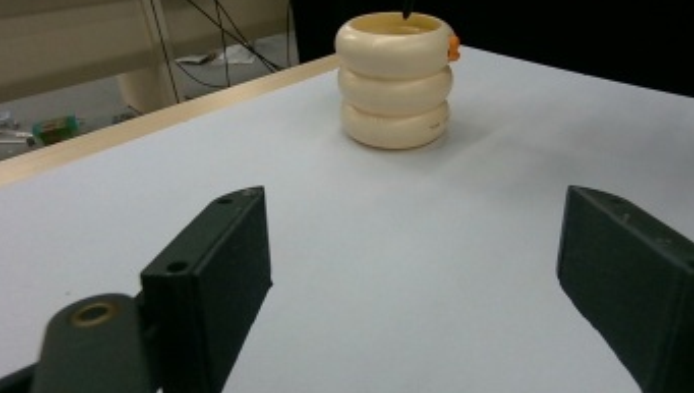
Query: What's the distance between the holder at pixel (393, 82) and the point at (393, 55)? Measure in cm. Roughly is fine.
Result: 2
Query: Depth reading at the holder at pixel (393, 82)? Measure in cm. Roughly is fine.
Result: 34
Query: In the actual world, the point at (349, 90) is how far from the point at (587, 214)? Measure in cm. Roughly is fine.
Result: 29
Query: Looking at this photo, what's the depth of the point at (216, 155)? Measure in cm. Roughly is fine.
Result: 39
Query: Which of the point at (587, 214) and the point at (349, 90) is the camera farther from?
Result: point at (349, 90)
Query: From the camera, how far is the point at (389, 125)? Measure in cm. Roughly is fine.
Result: 36
Query: Estimate how far from the lens the point at (393, 55) is. Measure in cm. Roughly is fine.
Result: 32
